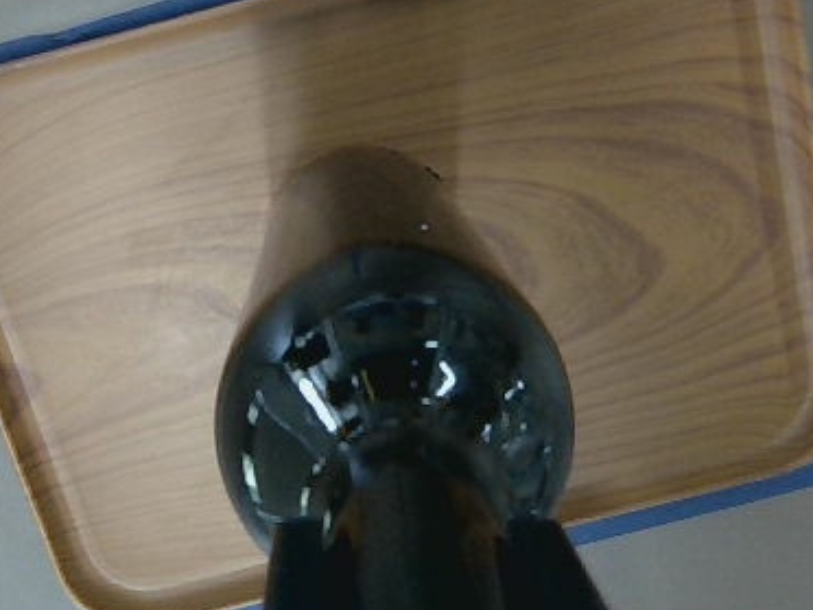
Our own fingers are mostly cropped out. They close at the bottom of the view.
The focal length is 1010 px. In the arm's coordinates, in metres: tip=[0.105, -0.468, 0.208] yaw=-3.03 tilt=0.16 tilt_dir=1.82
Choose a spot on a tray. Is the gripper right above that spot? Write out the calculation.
Tray: pixel (593, 71)
Where the gripper would land: (360, 224)
Error right in the picture ~ 0.083 m
Error up in the picture ~ 0.054 m
Picture right, in the arm's axes = (cos(yaw), sin(yaw)) = (cos(-3.03), sin(-3.03)) = (-0.994, -0.111)
Picture up, in the arm's axes = (-sin(yaw), cos(yaw)) = (0.111, -0.994)
Move = error right * picture right + error up * picture up = 0.083 * (-0.994, -0.111) + 0.054 * (0.111, -0.994) = (-0.077, -0.063) m
Target = tip + move = (0.105, -0.468) + (-0.077, -0.063) = (0.028, -0.531) m
Length of the move = sqrt((-0.077)**2 + (-0.063)**2) = 0.099 m
Lined up (within 0.02 m)? 0.099 >= 0.02, so no
